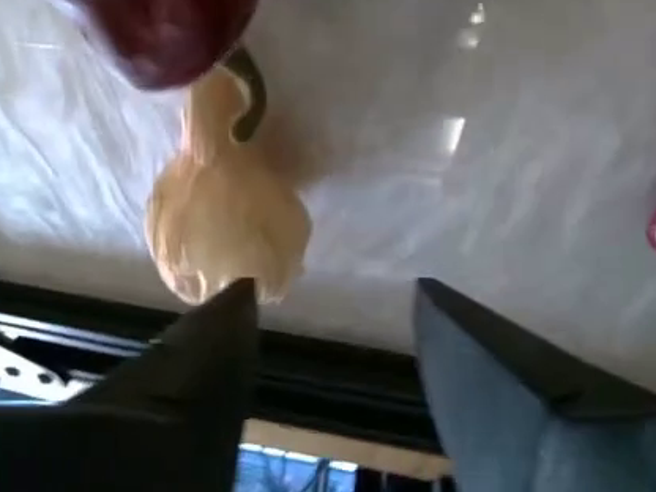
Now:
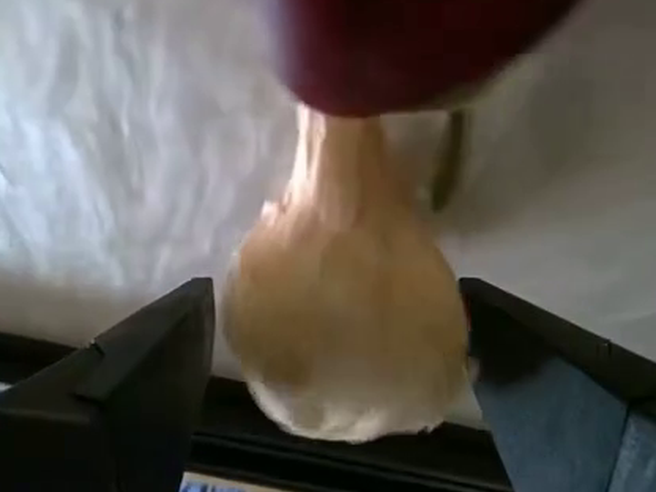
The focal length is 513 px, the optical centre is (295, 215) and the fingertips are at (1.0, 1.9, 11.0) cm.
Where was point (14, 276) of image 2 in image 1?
[71, 242]
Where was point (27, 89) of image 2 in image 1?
[51, 105]
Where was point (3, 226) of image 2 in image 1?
[57, 204]
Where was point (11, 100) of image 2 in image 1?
[44, 114]
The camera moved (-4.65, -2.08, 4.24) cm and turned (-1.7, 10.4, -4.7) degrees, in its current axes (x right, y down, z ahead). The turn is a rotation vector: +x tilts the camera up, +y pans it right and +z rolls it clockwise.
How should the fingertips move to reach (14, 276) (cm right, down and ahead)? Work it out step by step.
Match in image 1: (71, 242)
Lens distortion: small
Without the rotation = (71, 242) rotated by (1.7, -10.4, 4.7) degrees = (-52, 204)
Shift in y = 204 - 276 = -72 px
Pixels from centre = 204 - 215 = -11 px
Depth = (focal length × move down - pixels from centre × move ahead) / shift = (513 × (-2.08) - (-11) × 4.24) / (-72) = (-1067.04 - (-46.64)) / (-72) = -1020.4 / (-72) = 14.2 cm
Right of the camera = (x - centre x) × depth / focal length = (14 - 295) × 14.2 / 513 = -7.8 cm
Down from the camera = (y - centre y) × depth / focal length = (276 - 215) × 14.2 / 513 = 1.7 cm
From the fingertips = (right, down, depth) - fingertips = (-7.8, 1.7, 14.2) - (1.0, 1.9, 11.0) = (-8.8, -0.2, 3.2) cm
Between the fingers? no
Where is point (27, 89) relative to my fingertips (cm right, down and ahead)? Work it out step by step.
Match in image 1: (51, 105)
Lens distortion: small
Without the rotation = (51, 105) rotated by (1.7, -10.4, 4.7) degrees = (-66, 49)
Shift in x = -66 - 27 = -93 px
Pixels from centre = -66 - 295 = -361 px
Depth = (focal length × move right - pixels from centre × move ahead) / shift = (513 × (-4.65) - (-361) × 4.24) / (-93) = (-2385.45 - (-1530.64)) / (-93) = -854.81 / (-93) = 9.2 cm
Right of the camera = (x - centre x) × depth / focal length = (27 - 295) × 9.2 / 513 = -4.8 cm
Down from the camera = (y - centre y) × depth / focal length = (89 - 215) × 9.2 / 513 = -2.3 cm
From the fingertips = (right, down, depth) - fingertips = (-4.8, -2.3, 9.2) - (1.0, 1.9, 11.0) = (-5.8, -4.2, -1.8) cm
Between the fingers? no
